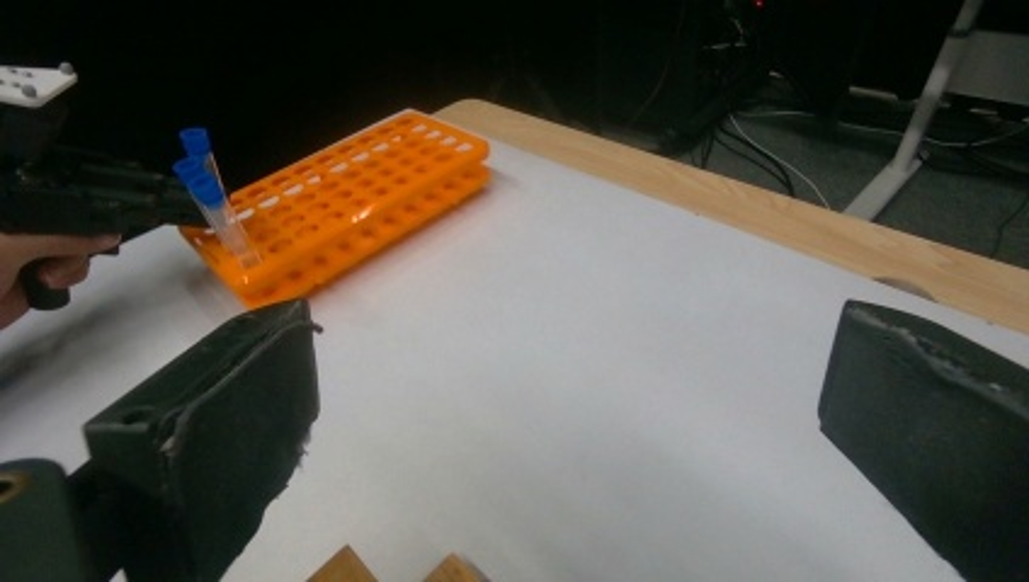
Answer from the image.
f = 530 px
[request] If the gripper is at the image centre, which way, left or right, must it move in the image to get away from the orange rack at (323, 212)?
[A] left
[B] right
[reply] B
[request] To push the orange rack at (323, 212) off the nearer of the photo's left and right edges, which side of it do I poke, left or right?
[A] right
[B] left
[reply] A
